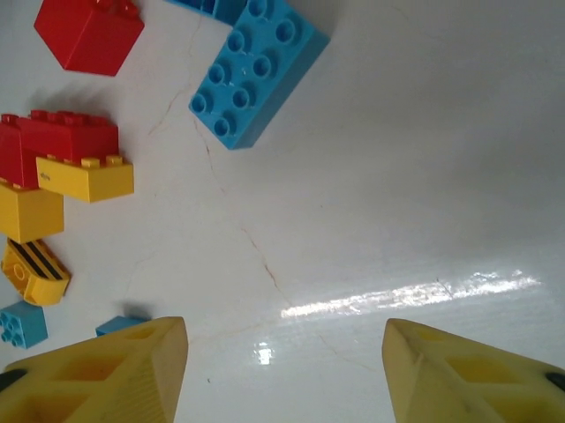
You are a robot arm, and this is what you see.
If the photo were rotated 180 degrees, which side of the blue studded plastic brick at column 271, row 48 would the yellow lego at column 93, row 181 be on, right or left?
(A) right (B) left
A
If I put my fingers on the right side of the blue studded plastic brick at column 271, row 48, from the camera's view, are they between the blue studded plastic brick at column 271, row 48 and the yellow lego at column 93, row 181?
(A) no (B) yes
A
